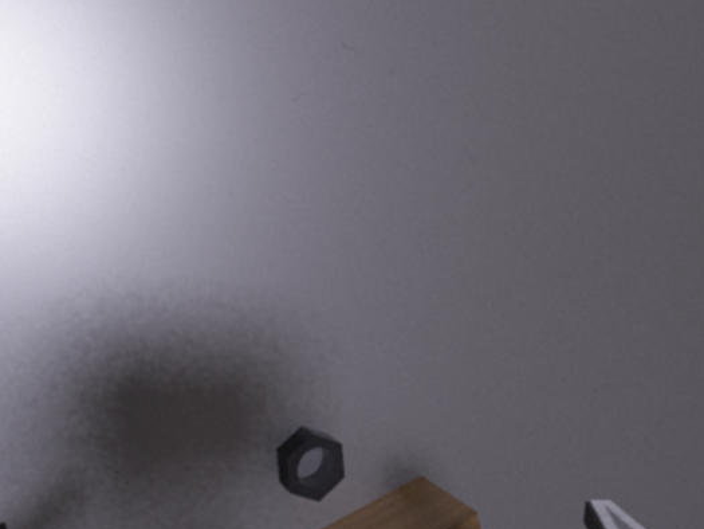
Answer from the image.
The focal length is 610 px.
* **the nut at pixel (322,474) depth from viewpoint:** 206 mm
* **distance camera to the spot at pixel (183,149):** 186 mm
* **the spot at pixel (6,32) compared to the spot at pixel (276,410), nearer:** the spot at pixel (6,32)
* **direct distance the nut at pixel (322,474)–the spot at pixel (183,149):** 114 mm
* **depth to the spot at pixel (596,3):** 258 mm
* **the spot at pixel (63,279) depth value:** 173 mm
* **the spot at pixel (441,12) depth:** 224 mm
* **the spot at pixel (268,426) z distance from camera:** 202 mm
